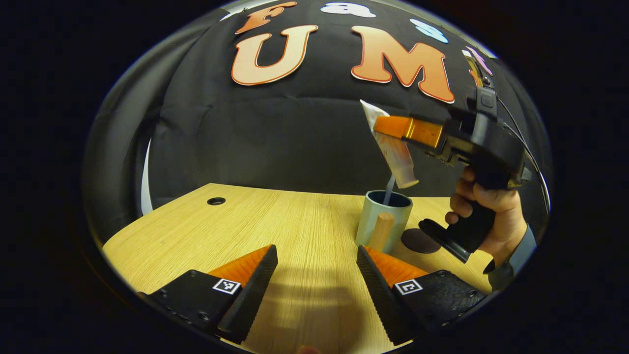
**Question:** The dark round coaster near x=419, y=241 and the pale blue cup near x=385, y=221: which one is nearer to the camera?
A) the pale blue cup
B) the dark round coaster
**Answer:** A)

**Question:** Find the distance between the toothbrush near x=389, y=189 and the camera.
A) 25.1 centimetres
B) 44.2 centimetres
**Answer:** A)

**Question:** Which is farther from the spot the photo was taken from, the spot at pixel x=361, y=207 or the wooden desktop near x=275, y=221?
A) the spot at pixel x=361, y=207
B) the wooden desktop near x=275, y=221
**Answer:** A)

